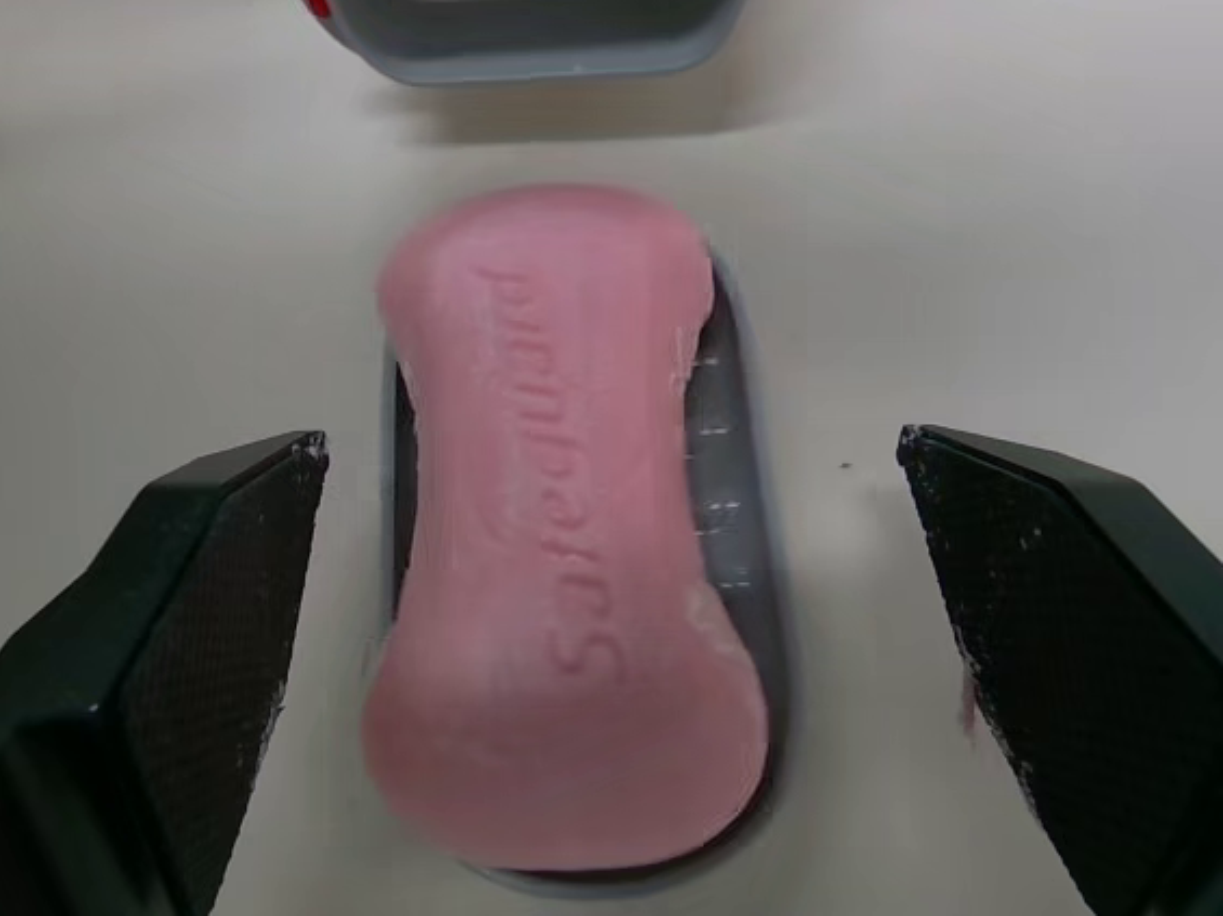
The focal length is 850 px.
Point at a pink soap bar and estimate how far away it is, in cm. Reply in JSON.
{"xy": [566, 715], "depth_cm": 8.6}
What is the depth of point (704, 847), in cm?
9.1
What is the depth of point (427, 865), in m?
0.09
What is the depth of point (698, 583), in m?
0.10
